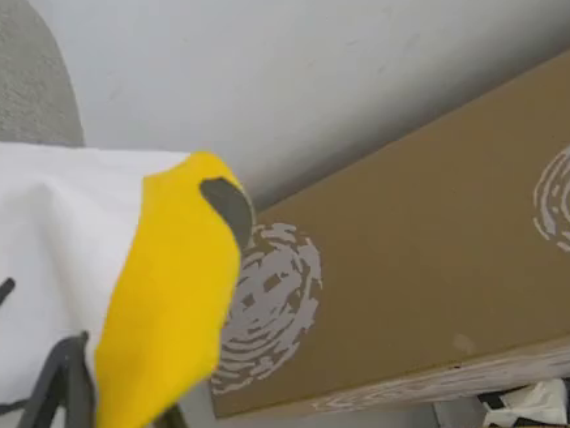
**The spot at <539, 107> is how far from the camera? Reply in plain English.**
Close to 673 millimetres.

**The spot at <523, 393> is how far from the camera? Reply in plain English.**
Close to 1021 millimetres.

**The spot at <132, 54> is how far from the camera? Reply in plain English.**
Close to 607 millimetres.

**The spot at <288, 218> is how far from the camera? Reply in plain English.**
Close to 823 millimetres.

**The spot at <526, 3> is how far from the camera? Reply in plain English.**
Close to 703 millimetres.

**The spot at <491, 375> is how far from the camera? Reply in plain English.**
Close to 771 millimetres.

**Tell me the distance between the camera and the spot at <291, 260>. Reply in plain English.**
It's 805 millimetres away.

